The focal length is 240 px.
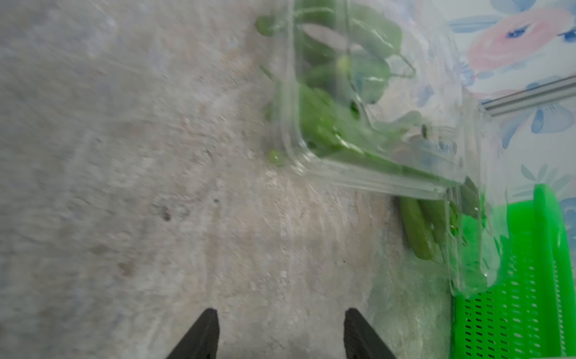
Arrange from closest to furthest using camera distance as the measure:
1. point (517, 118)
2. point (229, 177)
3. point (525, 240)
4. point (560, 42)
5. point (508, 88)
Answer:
point (229, 177)
point (525, 240)
point (560, 42)
point (508, 88)
point (517, 118)

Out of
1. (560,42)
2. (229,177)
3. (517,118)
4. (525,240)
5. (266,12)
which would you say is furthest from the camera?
(517,118)

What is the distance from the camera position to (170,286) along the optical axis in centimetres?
11.4

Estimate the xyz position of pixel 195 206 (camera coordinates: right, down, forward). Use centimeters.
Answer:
(-5.0, 1.4, 12.5)

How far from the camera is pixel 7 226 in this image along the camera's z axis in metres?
0.083

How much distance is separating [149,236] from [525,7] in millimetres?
519

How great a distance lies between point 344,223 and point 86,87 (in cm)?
18.3

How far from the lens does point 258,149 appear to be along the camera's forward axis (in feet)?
0.503

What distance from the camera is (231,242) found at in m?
0.136

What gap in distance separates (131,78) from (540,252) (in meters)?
0.394

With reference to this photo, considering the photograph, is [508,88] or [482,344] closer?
[482,344]

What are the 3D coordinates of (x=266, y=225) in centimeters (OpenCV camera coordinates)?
(-1.4, 2.8, 15.2)

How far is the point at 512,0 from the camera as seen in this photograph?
0.328 meters

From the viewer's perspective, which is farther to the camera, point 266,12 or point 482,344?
point 482,344

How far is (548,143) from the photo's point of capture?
0.537m

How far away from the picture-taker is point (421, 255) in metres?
0.257

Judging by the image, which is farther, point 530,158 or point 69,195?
point 530,158

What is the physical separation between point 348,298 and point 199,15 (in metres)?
0.215

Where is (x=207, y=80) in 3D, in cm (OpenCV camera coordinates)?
(-4.7, -5.4, 13.7)

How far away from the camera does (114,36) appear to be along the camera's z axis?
0.110m

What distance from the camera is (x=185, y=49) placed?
5.14 inches

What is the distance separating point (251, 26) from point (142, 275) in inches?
6.04

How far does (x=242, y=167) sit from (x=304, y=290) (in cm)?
9.2
